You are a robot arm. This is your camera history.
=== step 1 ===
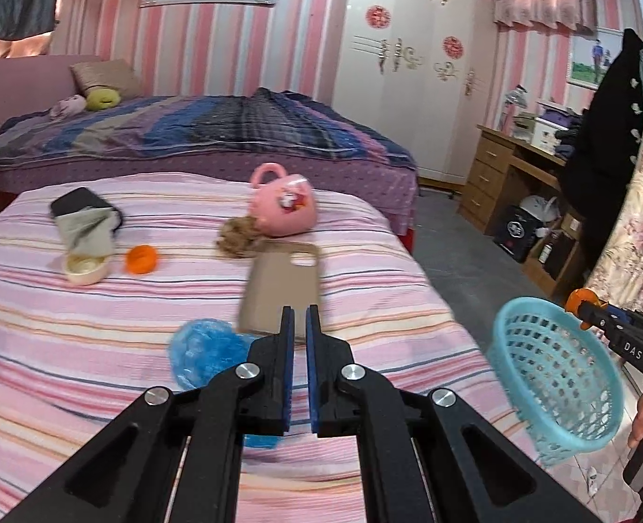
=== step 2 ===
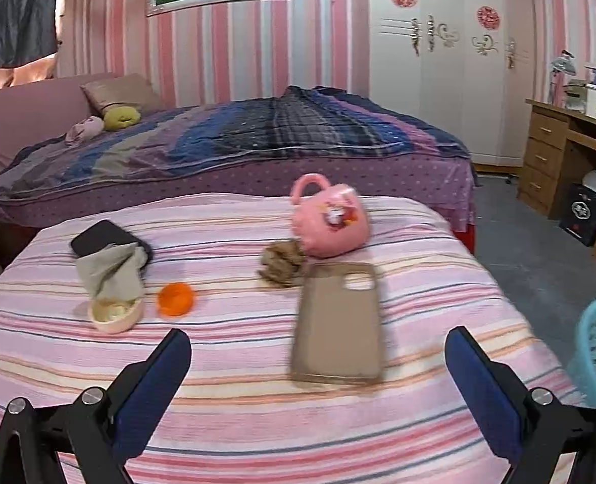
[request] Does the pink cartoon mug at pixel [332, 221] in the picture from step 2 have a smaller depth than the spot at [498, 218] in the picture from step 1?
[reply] Yes
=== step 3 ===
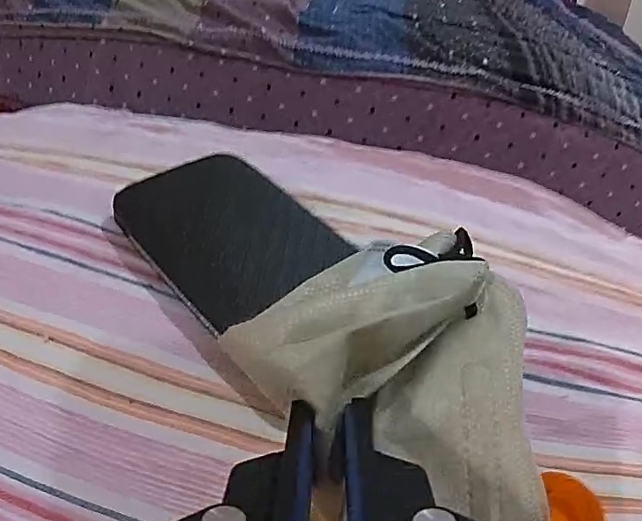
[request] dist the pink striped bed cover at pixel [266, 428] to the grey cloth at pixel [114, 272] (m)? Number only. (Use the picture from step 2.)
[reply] 0.23
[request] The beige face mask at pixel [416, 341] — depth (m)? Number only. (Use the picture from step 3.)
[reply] 0.13
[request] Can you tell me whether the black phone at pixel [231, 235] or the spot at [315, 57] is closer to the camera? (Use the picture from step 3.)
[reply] black phone at pixel [231, 235]
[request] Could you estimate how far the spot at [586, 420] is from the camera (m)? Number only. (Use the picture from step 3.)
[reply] 0.21
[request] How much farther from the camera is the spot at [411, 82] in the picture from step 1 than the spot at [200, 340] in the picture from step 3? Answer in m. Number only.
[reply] 1.81
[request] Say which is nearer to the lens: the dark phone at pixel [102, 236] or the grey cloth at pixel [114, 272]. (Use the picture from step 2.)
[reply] grey cloth
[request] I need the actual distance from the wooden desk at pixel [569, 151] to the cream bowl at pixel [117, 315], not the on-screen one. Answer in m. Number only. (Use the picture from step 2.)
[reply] 2.20
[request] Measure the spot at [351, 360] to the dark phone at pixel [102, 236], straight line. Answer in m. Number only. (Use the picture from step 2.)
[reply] 0.38
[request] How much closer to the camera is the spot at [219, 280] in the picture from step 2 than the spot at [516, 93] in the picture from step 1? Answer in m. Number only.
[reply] 1.21
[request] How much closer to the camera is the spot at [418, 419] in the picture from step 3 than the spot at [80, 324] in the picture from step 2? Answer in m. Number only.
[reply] 0.14
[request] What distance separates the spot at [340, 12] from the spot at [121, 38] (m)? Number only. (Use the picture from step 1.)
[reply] 2.10
